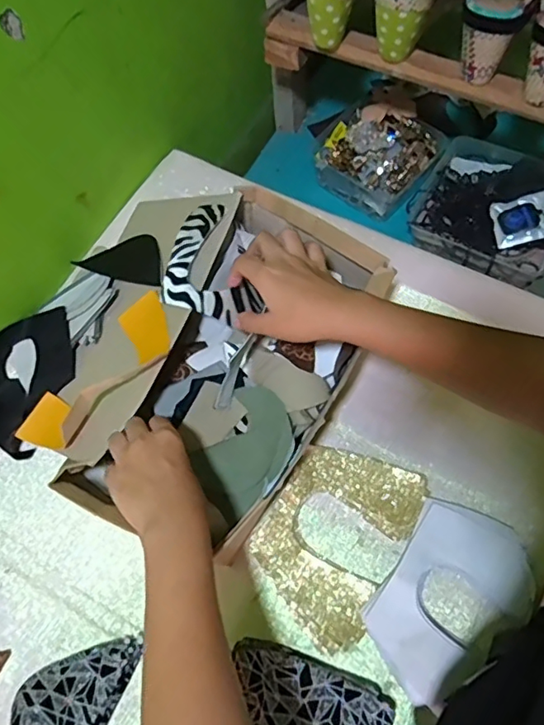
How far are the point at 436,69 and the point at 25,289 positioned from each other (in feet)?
1.766

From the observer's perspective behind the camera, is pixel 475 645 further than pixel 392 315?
Yes

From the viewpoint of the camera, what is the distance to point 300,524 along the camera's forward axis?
55.2cm

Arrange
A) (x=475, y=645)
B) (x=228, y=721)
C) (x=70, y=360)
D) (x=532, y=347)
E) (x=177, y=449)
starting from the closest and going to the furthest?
(x=228, y=721) < (x=532, y=347) < (x=177, y=449) < (x=475, y=645) < (x=70, y=360)

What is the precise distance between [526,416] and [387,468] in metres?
0.184

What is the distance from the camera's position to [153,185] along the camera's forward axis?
0.710 metres

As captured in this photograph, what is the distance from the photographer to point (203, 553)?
0.395 m

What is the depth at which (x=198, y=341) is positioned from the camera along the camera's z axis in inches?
24.36

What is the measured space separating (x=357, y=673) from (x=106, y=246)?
1.756 ft

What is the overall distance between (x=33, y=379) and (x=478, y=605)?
1.656 ft

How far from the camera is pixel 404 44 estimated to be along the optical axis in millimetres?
594

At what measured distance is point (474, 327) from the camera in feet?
1.387

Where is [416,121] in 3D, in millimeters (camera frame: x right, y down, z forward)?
(223, -372, 818)

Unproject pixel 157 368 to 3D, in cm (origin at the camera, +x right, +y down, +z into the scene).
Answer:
(-11.0, 0.5, 53.1)

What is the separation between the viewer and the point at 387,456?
0.578m

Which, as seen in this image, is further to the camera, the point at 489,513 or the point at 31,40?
the point at 489,513

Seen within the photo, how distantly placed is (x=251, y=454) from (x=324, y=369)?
0.114 metres

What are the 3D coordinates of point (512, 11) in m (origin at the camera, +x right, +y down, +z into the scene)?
(0.242, -0.353, 0.524)

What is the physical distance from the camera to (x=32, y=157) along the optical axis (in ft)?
1.778

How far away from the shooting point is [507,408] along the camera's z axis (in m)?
0.411

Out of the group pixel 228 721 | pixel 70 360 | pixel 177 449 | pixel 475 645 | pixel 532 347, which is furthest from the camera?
pixel 70 360

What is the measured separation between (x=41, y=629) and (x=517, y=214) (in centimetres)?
74.1

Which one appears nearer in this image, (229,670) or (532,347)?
(229,670)
